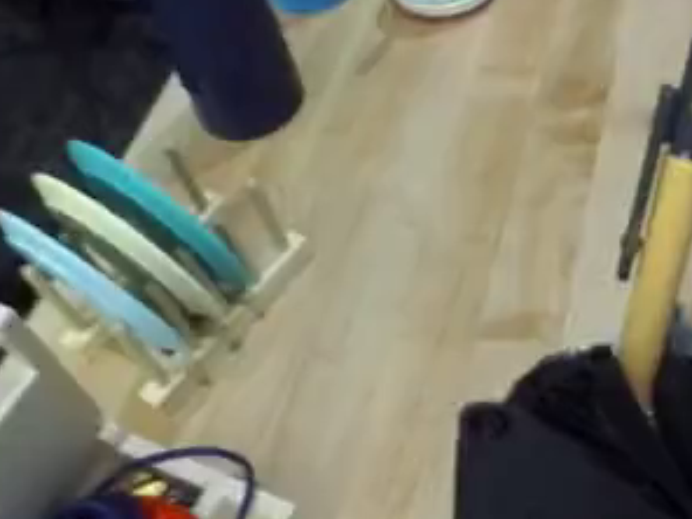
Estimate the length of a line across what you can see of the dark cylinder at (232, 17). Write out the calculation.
Physical span ~ 6.7 cm
Edge pixels: (168, 47), (268, 2)
Span in the image = sqrt((268 - 168)**2 + (47 - 2)**2) = 110 px
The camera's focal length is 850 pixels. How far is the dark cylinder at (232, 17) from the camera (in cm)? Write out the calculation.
Depth = focal length * physical span / span in the image = 850 * 6.7 / 110 = 51.8 cm
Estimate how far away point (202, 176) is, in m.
0.56
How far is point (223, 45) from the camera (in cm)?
51.9
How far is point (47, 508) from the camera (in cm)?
37.5
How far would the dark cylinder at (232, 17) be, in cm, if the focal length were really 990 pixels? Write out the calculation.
Depth = focal length * physical span / span in the image = 990 * 6.7 / 110 = 60.3 cm
